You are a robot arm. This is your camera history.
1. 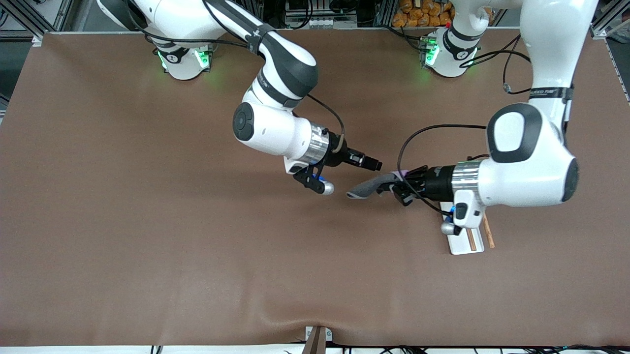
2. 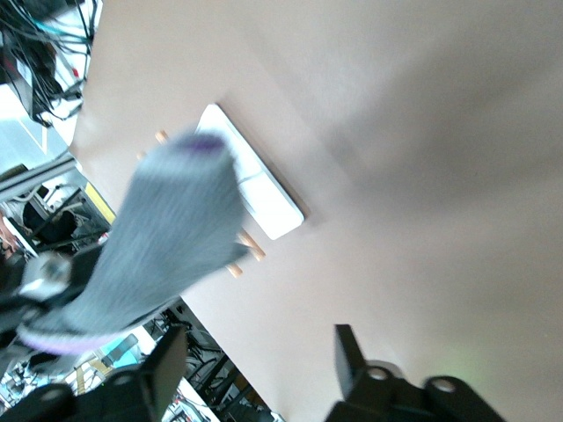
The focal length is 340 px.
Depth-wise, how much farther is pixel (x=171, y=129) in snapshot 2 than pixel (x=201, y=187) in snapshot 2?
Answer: about 19.0 inches
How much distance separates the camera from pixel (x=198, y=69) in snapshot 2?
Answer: about 20.8 inches
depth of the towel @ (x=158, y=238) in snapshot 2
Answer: about 7.1 inches
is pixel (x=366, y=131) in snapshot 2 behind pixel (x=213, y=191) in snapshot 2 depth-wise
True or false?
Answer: true
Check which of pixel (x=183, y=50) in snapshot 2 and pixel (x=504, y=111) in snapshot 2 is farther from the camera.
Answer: pixel (x=183, y=50) in snapshot 2
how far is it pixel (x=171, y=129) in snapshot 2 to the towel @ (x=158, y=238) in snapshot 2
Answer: about 21.0 inches
